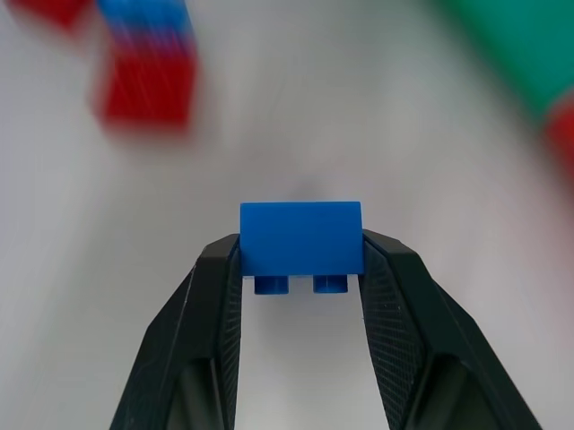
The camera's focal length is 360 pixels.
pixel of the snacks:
not found
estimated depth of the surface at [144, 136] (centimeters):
12.1
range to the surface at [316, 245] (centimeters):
9.0
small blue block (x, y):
[302, 235]
